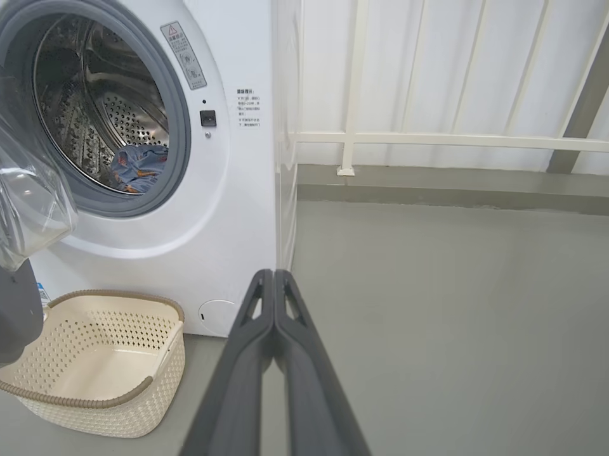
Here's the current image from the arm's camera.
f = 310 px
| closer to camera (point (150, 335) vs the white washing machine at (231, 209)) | the white washing machine at (231, 209) |
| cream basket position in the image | (99, 373) |
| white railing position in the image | (460, 139) |
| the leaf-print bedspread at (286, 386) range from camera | no leaf-print bedspread in view |
